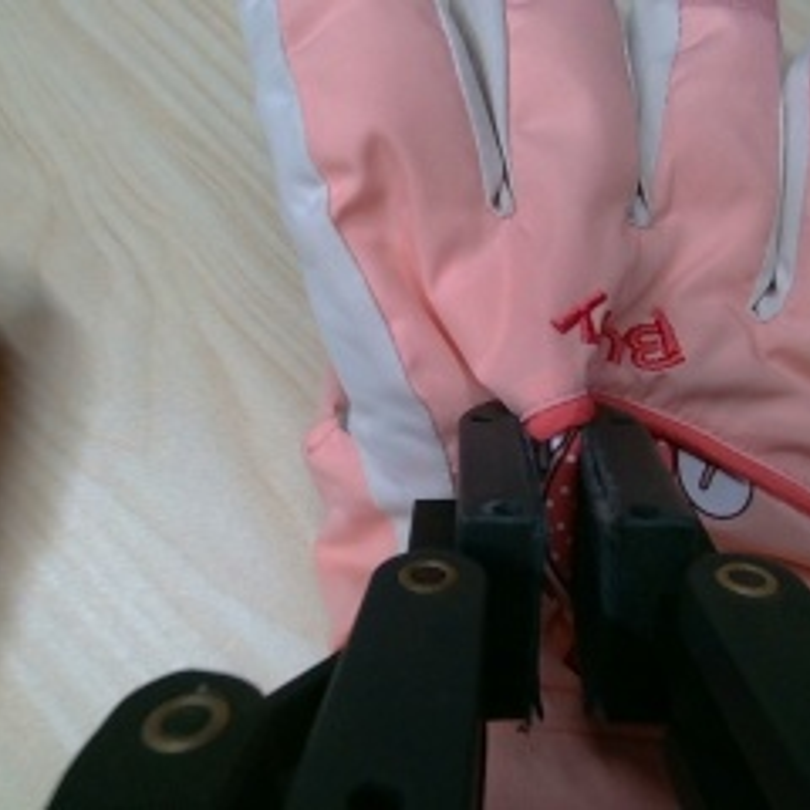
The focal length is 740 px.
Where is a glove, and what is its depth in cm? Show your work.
Location: (450, 113)
Edges: (314, 316), (618, 273)
Size in the image = √((618 − 314)² + (316 − 273)²) = 307 px
True size ≈ 4.5 cm
Distance = focal length × true size ÷ size in the image = 740 × 4.5 ÷ 307 = 10.8 cm
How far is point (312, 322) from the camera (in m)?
0.16
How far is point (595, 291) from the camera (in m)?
0.10
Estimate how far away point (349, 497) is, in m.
0.12
